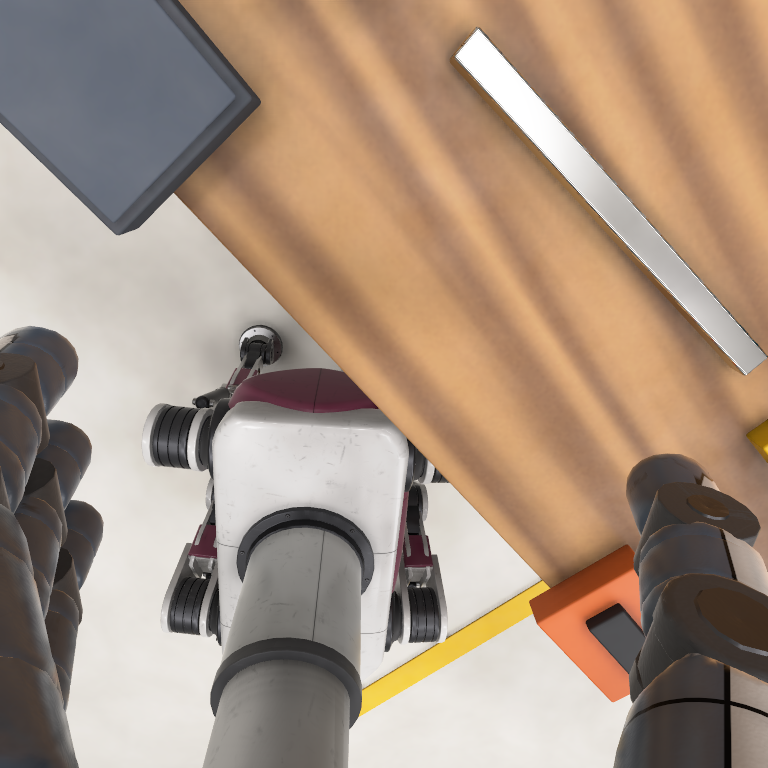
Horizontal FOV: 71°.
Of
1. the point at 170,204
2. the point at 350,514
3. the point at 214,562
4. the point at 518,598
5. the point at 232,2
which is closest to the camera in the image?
the point at 232,2

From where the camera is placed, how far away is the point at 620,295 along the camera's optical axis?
32.9cm

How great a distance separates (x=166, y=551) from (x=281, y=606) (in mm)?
1003

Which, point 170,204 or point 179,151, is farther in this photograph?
point 170,204

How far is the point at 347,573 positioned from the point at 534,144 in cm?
56.7

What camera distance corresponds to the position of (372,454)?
709 millimetres

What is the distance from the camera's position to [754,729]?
0.066 meters

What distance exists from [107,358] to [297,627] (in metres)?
0.906

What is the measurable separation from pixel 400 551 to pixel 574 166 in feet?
2.366

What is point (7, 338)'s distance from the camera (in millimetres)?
110

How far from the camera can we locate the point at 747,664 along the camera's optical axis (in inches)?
2.97

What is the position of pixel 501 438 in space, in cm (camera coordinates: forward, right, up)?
(36.7, 8.0, -3.7)

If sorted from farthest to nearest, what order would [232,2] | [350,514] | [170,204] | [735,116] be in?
[170,204] → [350,514] → [735,116] → [232,2]

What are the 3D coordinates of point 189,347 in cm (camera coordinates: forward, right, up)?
(122.6, -44.4, 8.3)

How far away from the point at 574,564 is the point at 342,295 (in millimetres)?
275

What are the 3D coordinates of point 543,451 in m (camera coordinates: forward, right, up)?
(0.373, 0.111, -0.047)

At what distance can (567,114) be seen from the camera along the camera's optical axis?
11.31 inches

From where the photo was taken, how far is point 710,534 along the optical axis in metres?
0.104

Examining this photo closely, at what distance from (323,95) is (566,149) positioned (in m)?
0.130

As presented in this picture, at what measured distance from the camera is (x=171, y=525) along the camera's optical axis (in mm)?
1426

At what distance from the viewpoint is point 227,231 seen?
0.306 m

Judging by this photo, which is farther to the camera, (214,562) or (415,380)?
(214,562)
